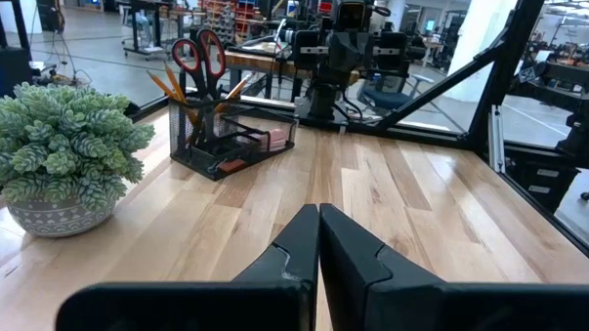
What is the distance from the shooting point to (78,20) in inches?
195.48

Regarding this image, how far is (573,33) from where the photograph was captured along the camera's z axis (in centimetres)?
397.9

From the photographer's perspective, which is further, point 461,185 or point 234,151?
point 461,185

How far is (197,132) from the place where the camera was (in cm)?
49.1

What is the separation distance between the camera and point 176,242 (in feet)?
1.09

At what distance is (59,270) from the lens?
0.28 m

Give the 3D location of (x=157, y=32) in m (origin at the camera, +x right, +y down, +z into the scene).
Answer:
(-2.196, -2.133, 5.054)

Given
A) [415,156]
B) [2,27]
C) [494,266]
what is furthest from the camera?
[2,27]

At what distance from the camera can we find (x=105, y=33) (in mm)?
5088

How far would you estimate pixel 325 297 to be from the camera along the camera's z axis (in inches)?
11.51

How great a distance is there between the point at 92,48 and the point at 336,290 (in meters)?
6.09

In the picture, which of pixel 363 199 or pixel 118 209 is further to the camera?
pixel 363 199

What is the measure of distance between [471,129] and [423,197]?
0.33m

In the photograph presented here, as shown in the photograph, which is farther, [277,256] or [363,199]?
[363,199]

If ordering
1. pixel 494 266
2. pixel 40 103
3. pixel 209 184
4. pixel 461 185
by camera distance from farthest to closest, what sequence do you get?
pixel 461 185
pixel 209 184
pixel 494 266
pixel 40 103

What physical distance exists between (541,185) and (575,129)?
0.15 m

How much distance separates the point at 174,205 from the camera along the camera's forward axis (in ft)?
1.29

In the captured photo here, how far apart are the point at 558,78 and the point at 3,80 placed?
12.005 ft

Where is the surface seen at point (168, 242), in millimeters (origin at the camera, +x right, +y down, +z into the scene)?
(-132, 81, 332)

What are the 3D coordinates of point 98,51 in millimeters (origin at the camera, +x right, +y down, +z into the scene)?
(-3051, -1776, 4881)

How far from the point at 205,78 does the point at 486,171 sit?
56.2cm

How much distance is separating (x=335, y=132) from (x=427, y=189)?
0.879ft

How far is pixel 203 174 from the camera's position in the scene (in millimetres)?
468
